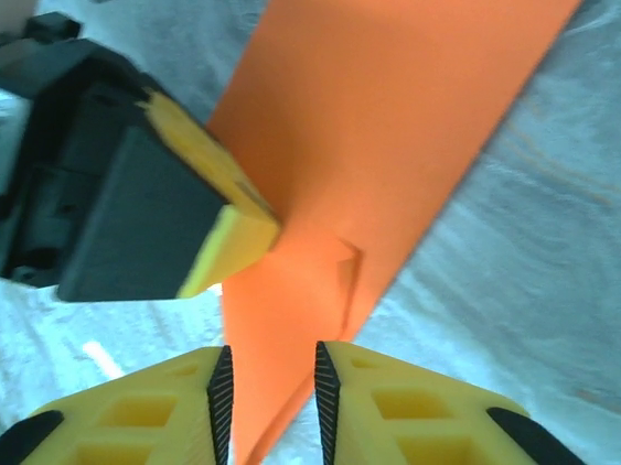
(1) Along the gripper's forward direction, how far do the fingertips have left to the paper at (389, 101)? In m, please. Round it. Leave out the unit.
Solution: 0.07
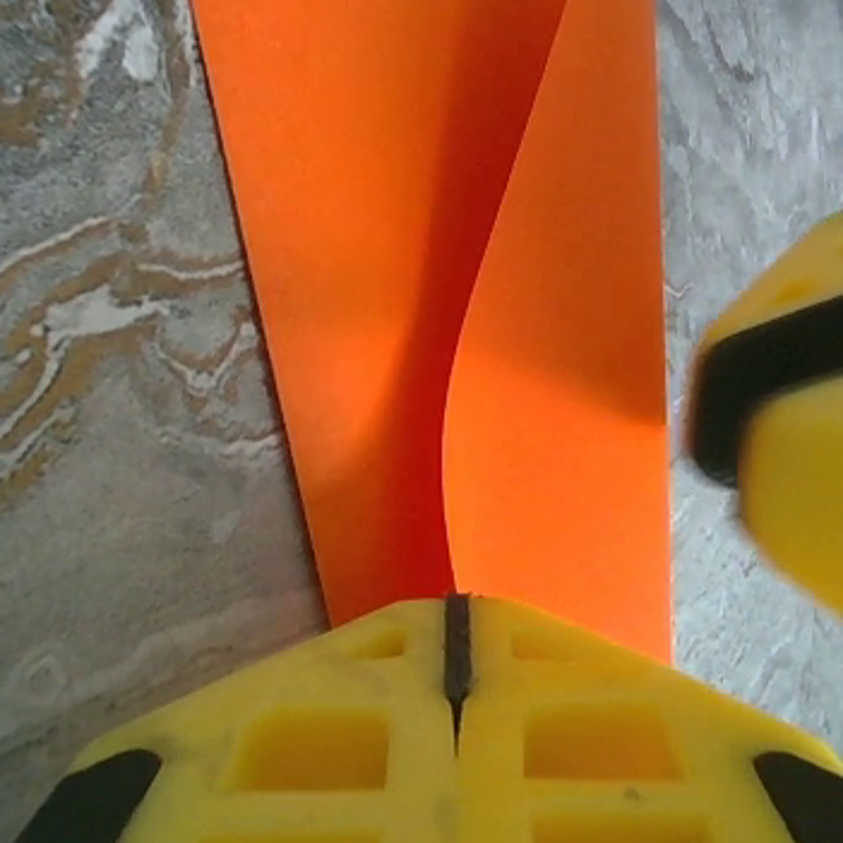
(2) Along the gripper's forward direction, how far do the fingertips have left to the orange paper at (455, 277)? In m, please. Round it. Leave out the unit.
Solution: 0.03
